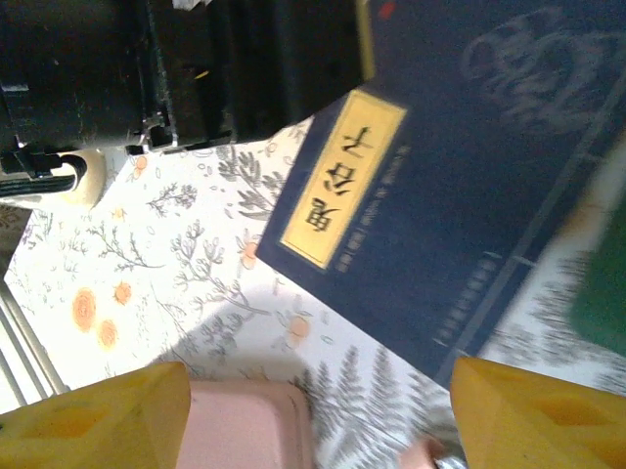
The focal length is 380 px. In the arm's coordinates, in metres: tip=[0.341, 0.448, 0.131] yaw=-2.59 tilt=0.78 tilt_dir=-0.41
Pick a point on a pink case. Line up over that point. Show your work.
Pink case: pixel (245, 424)
Where the gripper would land: (428, 340)
Gap right in the image ≈ -0.093 m
Gap up in the image ≈ -0.045 m
Image right, in the arm's axes = (cos(yaw), sin(yaw)) = (cos(-2.59), sin(-2.59)) = (-0.852, -0.524)
Image up, in the arm's axes = (-sin(yaw), cos(yaw)) = (0.524, -0.852)
Move = gap right * image right + gap up * image up = -0.093 * (-0.852, -0.524) + (-0.045) * (0.524, -0.852) = (0.056, 0.087) m
Target = tip + move = (0.341, 0.448) + (0.056, 0.087) = (0.397, 0.535) m
Length of the move = sqrt(0.056^2 + 0.087^2) = 0.103 m
Lined up to begin with (within 0.02 m)? 0.103 >= 0.02, so no
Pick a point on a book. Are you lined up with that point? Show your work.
Book: pixel (431, 186)
Where the gripper would land: (428, 340)
Gap right in the image ≈ 0.009 m
Gap up in the image ≈ 0.073 m
Image right, in the arm's axes = (cos(yaw), sin(yaw)) = (cos(-2.59), sin(-2.59)) = (-0.852, -0.524)
Image up, in the arm's axes = (-sin(yaw), cos(yaw)) = (0.524, -0.852)
Move = gap right * image right + gap up * image up = 0.009 * (-0.852, -0.524) + 0.073 * (0.524, -0.852) = (0.031, -0.067) m
Target = tip + move = (0.341, 0.448) + (0.031, -0.067) = (0.372, 0.381) m
Length of the move = sqrt(0.031^2 + (-0.067)^2) = 0.074 m
Lined up (within 0.02 m)? 0.074 >= 0.02, so no
